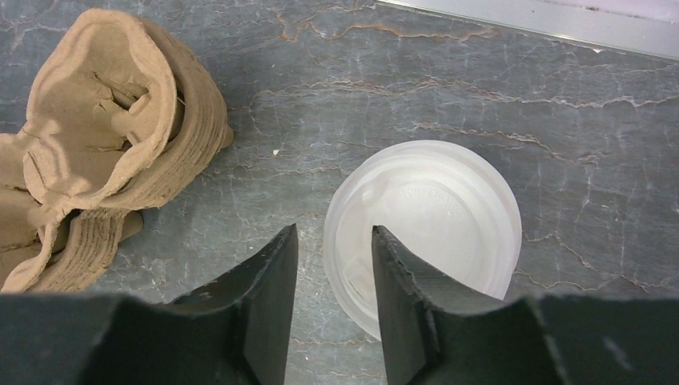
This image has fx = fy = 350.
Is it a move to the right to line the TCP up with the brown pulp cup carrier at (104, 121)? no
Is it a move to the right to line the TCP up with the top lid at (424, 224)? yes
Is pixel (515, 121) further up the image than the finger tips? Yes.
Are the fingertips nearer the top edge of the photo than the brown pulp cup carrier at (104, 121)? No.
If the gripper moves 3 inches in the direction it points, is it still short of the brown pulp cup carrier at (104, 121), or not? yes
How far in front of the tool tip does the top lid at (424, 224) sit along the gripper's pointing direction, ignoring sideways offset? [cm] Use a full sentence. The along-axis distance from the fingertips to the top lid at (424, 224) works out to 1.4 centimetres.
